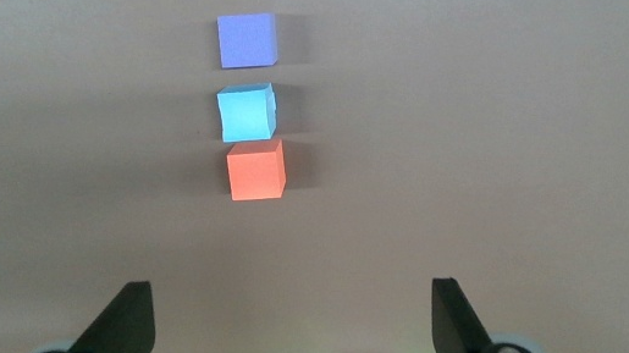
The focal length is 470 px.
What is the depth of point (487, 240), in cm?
65.6
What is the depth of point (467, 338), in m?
0.11
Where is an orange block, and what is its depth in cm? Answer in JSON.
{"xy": [257, 171], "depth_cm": 58.3}
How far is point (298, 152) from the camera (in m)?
0.64
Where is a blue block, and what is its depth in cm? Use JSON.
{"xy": [246, 106], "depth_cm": 56.6}
